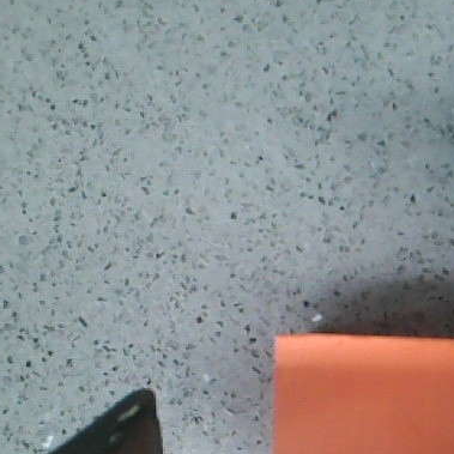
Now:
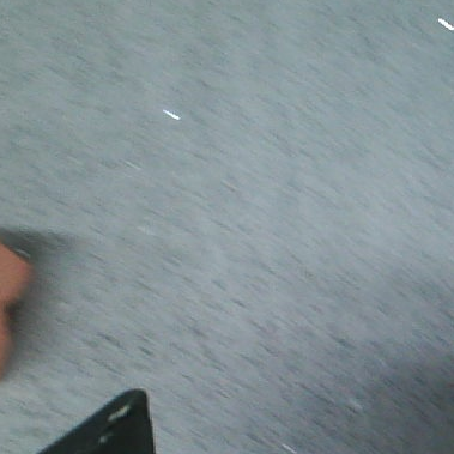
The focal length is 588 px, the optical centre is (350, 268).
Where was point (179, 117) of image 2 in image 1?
out of view
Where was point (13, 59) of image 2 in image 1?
out of view
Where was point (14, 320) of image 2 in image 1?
out of view
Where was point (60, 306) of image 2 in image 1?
out of view
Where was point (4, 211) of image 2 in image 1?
out of view
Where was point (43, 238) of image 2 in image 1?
out of view
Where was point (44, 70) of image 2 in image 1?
out of view
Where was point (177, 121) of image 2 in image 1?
out of view
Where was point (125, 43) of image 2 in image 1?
out of view
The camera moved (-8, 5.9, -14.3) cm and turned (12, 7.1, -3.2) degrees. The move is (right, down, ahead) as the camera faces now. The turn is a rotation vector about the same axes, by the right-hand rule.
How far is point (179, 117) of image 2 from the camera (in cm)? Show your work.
In image 1: out of view, so can't triangulate
Depth ~ 33.7 cm
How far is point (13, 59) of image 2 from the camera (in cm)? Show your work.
In image 1: out of view, so can't triangulate
Depth ~ 33.8 cm
